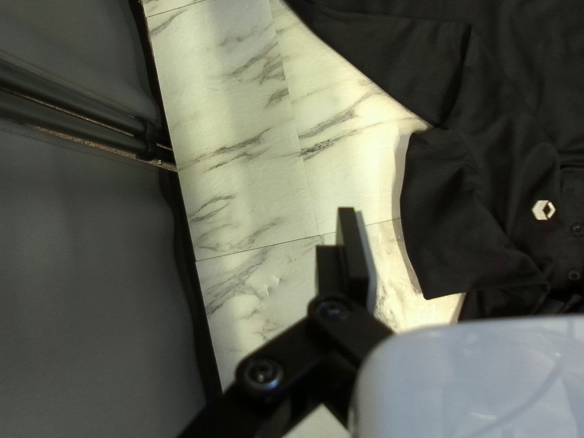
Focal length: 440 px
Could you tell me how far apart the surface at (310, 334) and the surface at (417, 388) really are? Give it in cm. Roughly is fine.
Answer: I'd say 4 cm.
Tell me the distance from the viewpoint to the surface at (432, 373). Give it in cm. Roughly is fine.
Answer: 7 cm, roughly.
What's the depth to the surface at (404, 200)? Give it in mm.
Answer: Roughly 480 mm.
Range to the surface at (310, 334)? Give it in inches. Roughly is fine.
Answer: It's roughly 4 in from the lens.
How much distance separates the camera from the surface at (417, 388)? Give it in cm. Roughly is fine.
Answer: It's 7 cm away.
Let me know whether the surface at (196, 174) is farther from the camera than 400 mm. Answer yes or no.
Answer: yes
